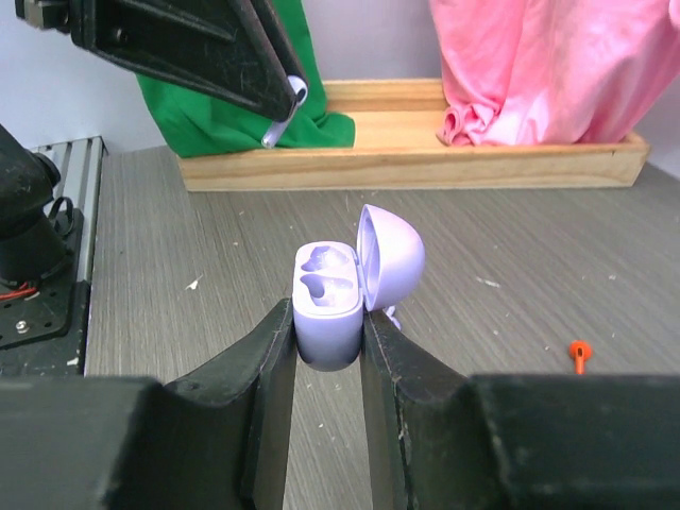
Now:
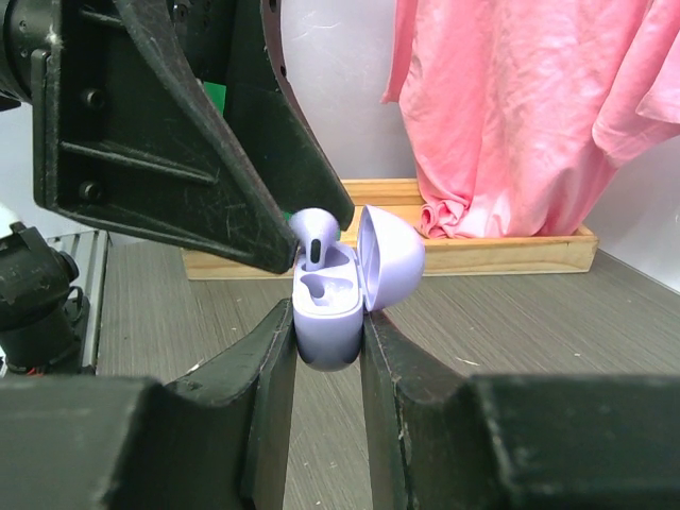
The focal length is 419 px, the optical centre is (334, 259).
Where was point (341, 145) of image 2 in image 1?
[356, 38]
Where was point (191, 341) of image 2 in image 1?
[190, 257]
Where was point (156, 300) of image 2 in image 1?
[153, 213]
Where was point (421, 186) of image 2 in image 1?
[446, 87]
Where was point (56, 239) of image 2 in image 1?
[48, 148]
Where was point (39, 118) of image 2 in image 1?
moved
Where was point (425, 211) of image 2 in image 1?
[449, 116]
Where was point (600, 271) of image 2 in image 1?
[647, 186]
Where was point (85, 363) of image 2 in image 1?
[80, 278]
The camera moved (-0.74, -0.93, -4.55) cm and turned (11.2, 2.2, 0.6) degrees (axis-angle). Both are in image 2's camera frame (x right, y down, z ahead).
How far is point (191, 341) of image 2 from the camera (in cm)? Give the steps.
Match in image 1: (190, 257)
Lens distortion: small
With the camera's turn undone = (190, 257) rotated by (-11.2, -2.2, -0.6) degrees = (169, 342)
Parallax in x = 169 − 191 = -22 px
Pixels from centre = 169 − 334 = -165 px
Depth = (focal length × move right − pixels from centre × move ahead) ÷ parallax = (419 × (-0.74) − (-165) × (-4.55)) ÷ (-22) = (-310.06 − 750.75) ÷ (-22) = -1060.81 ÷ (-22) = 48.2 cm
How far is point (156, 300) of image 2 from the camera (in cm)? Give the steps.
Match in image 1: (153, 213)
Lens distortion: small
With the camera's turn undone = (153, 213) rotated by (-11.2, -2.2, -0.6) degrees = (134, 297)
Parallax in x = 134 − 156 = -22 px
Pixels from centre = 134 − 334 = -200 px
Depth = (focal length × move right − pixels from centre × move ahead) ÷ parallax = (419 × (-0.74) − (-200) × (-4.55)) ÷ (-22) = (-310.06 − 910) ÷ (-22) = -1220.06 ÷ (-22) = 55.5 cm
